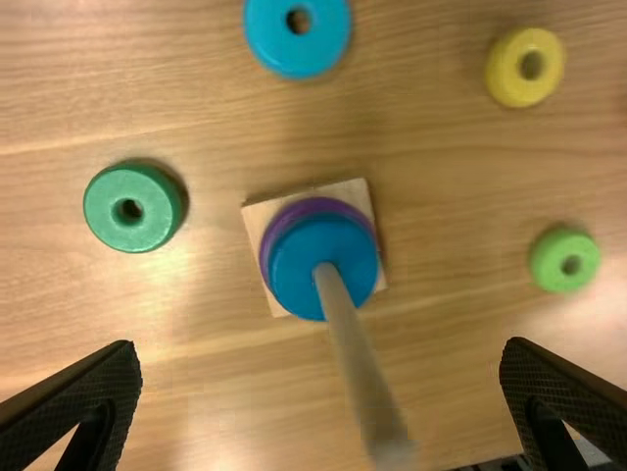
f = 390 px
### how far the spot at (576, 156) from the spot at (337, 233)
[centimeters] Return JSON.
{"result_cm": 20.5}

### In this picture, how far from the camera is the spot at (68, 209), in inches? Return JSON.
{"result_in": 9.9}

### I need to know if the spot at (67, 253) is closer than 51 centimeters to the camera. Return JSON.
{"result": true}

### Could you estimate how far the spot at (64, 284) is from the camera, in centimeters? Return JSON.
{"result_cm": 26.5}

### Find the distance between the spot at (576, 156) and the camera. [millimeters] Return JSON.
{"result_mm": 286}

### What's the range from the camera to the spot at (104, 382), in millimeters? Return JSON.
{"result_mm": 70}

